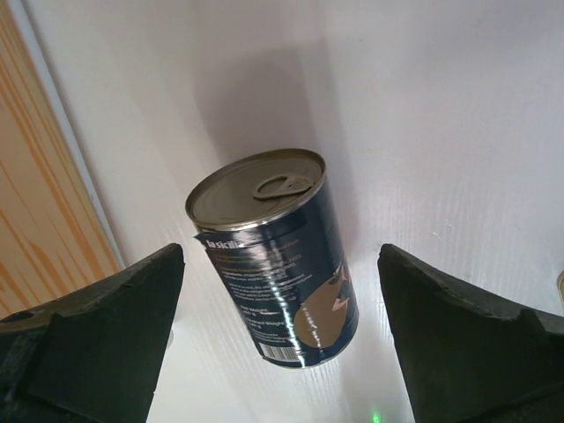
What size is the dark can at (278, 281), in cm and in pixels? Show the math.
Actual size: about 13.0 cm
Edge pixels: (248, 157), (300, 368)
Size in pixels = sqrt((300 - 248)^2 + (368 - 157)^2) = 217 px
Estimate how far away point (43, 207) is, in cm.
18.8
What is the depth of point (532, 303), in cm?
26.1
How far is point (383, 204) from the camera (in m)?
0.225
